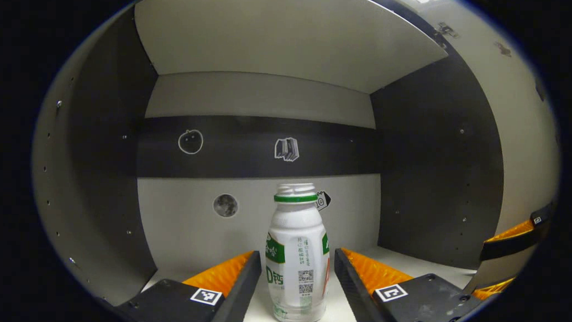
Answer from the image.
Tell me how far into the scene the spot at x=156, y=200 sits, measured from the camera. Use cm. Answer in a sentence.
The camera's distance to the spot at x=156, y=200 comes out to 22.8 cm.

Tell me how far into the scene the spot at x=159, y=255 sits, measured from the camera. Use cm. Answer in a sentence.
The camera's distance to the spot at x=159, y=255 comes out to 21.4 cm.

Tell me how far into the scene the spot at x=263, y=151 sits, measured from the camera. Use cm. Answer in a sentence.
The camera's distance to the spot at x=263, y=151 comes out to 28.4 cm.

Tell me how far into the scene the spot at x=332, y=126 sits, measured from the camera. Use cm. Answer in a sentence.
The camera's distance to the spot at x=332, y=126 comes out to 33.1 cm.

